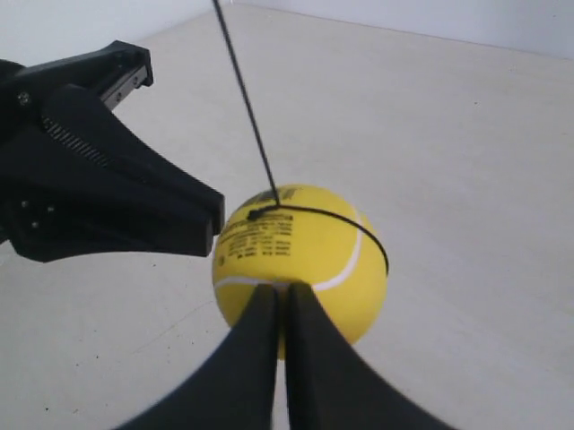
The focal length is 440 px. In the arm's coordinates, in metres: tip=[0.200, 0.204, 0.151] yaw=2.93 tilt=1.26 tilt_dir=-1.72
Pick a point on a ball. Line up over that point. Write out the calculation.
Ball: pixel (300, 264)
Going straight down, the gripper lands at: (283, 314)
Gap right in the image ≈ 0.007 m
Gap up in the image ≈ 0.005 m
Image right, in the arm's axes = (cos(yaw), sin(yaw)) = (cos(2.93), sin(2.93)) = (-0.978, 0.210)
Image up, in the arm's axes = (-sin(yaw), cos(yaw)) = (-0.210, -0.978)
Move = gap right * image right + gap up * image up = 0.007 * (-0.978, 0.210) + 0.005 * (-0.210, -0.978) = (-0.008, -0.003) m
Goal = tip + move = (0.200, 0.204) + (-0.008, -0.003) = (0.192, 0.201) m
Distance to move = sqrt((-0.008)^2 + (-0.003)^2) = 0.009 m
Lined up before the move (within 0.02 m)? 0.009 < 0.02, so yes
